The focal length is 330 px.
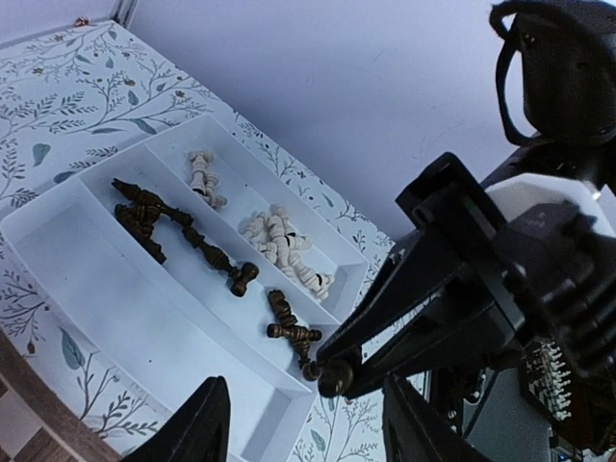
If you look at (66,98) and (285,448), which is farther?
(66,98)

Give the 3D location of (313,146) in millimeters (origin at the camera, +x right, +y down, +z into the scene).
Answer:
(13, -129, 520)

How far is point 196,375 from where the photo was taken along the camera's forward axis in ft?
0.746

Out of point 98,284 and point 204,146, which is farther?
point 204,146

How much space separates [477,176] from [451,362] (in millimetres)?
433

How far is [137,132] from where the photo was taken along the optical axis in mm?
327

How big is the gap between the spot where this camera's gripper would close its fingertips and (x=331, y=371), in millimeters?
41

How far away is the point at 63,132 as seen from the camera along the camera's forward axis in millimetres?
264

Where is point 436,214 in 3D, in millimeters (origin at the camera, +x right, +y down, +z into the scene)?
(52, -5, 122)

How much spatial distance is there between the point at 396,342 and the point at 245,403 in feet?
0.524

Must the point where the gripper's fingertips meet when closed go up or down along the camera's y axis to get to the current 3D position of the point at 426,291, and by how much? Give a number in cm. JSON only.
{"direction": "up", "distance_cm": 2.6}

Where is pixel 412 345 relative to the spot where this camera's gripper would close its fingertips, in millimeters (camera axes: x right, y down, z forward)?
(46, -1, 36)

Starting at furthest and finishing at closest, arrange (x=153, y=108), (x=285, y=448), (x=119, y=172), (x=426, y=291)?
(x=153, y=108)
(x=119, y=172)
(x=285, y=448)
(x=426, y=291)

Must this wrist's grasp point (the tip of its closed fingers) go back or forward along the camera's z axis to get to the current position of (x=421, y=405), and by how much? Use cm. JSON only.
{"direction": "back", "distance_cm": 2.2}

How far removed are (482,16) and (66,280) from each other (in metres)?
0.550

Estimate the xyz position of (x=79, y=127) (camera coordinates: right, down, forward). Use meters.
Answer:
(-0.238, -0.104, 0.280)

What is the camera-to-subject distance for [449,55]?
385mm

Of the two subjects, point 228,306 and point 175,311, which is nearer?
point 175,311

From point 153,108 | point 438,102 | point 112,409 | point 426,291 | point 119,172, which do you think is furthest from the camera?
point 438,102

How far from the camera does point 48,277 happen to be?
19.3cm

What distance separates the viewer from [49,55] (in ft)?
0.971

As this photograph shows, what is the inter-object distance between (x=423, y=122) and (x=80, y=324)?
1.589 ft

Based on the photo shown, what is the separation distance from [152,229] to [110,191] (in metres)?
0.058

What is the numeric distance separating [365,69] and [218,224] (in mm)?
312

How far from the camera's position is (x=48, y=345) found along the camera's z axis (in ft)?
0.560

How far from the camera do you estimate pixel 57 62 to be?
300 mm

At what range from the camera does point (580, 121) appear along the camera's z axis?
4.20 inches
